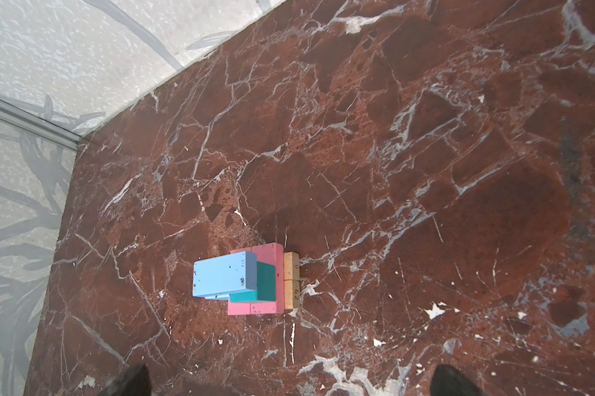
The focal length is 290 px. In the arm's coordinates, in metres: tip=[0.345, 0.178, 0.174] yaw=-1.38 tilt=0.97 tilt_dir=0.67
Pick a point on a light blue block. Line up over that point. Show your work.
Light blue block: at (225, 279)
Spot straight below the gripper: (401, 348)
Offset right in the image: about -0.115 m
Offset up in the image: about 0.050 m
Image right, in the arm's axes = (cos(yaw), sin(yaw)) = (cos(-1.38), sin(-1.38)) = (0.190, -0.982)
Image up, in the arm's axes = (-sin(yaw), cos(yaw)) = (0.982, 0.190)
Move = offset right * image right + offset up * image up = -0.115 * (0.190, -0.982) + 0.050 * (0.982, 0.190) = (0.027, 0.122) m
New position = tip + move = (0.345, 0.178) + (0.027, 0.122) = (0.372, 0.300) m
Length of the move = sqrt(0.027^2 + 0.122^2) = 0.125 m
Already lined up (within 0.02 m)? 0.125 >= 0.02, so no
